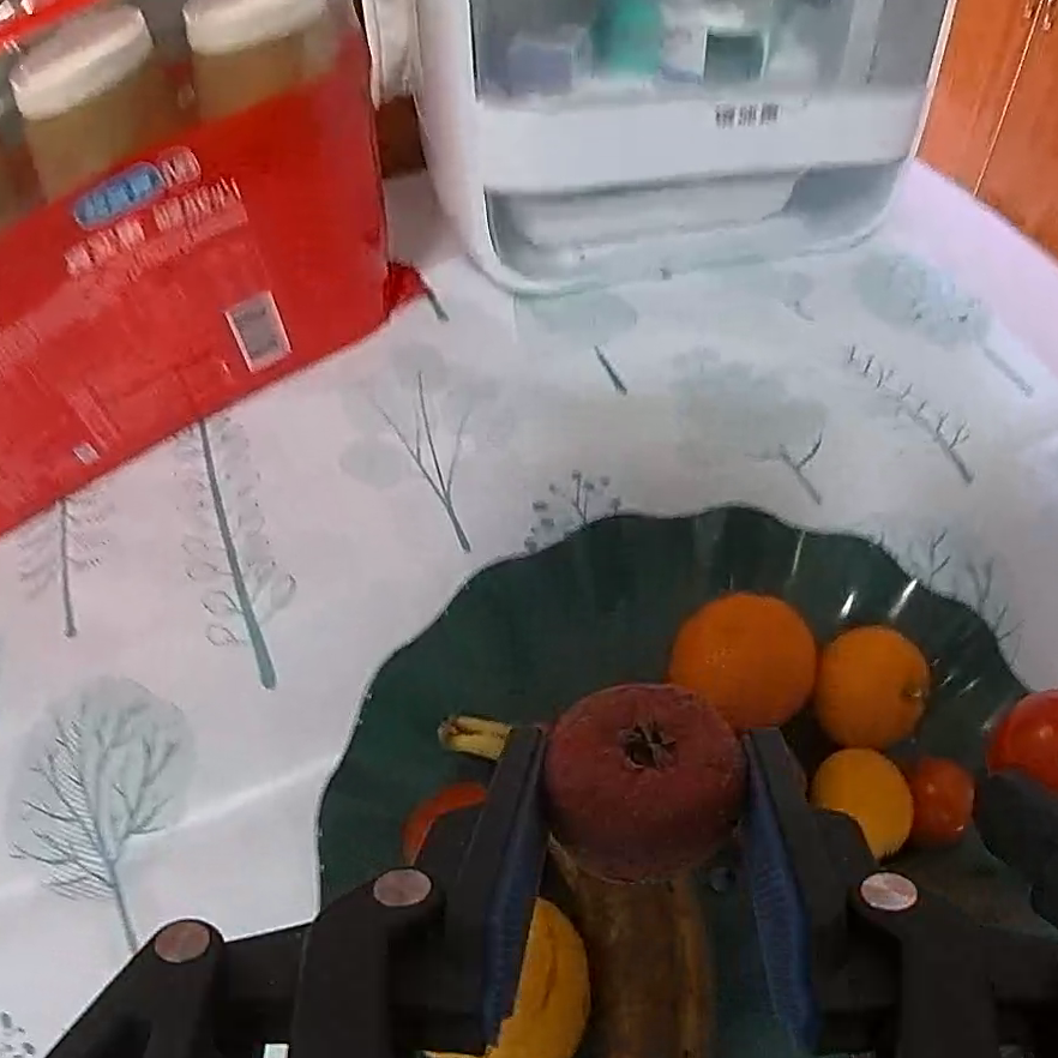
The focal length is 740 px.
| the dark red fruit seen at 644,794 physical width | 3 cm |
